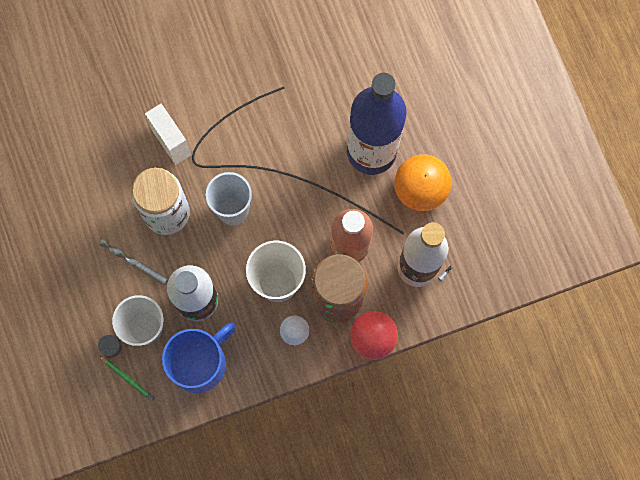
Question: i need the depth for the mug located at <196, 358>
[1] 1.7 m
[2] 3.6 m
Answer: 1

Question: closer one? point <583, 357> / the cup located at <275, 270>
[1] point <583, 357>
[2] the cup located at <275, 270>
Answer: 2

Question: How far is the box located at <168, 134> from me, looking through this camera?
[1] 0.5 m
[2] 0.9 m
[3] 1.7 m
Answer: 3

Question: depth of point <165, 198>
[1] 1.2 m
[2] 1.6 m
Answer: 2

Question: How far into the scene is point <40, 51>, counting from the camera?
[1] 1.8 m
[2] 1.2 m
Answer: 1

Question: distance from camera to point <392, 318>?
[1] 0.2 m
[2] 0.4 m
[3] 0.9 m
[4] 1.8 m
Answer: 4

